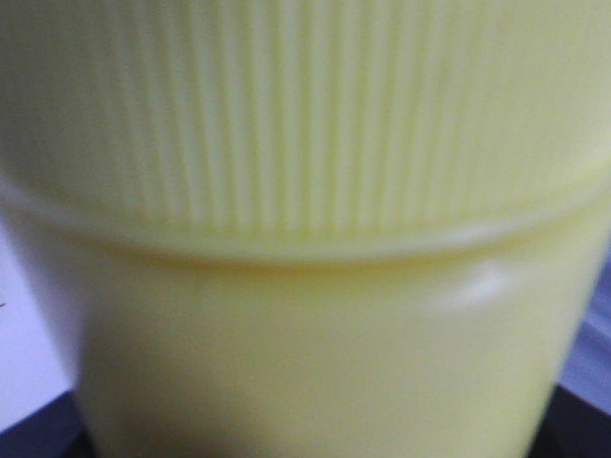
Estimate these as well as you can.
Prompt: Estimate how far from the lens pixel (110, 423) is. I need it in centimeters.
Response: Its depth is about 6.5cm.

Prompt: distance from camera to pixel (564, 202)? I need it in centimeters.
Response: Somewhere near 22.3cm.

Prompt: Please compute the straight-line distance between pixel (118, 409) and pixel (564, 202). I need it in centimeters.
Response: Just about 21.3cm.

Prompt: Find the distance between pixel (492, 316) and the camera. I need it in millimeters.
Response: Close to 101mm.

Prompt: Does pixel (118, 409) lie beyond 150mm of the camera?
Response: No

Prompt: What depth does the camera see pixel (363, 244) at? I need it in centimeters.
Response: Close to 7.7cm.

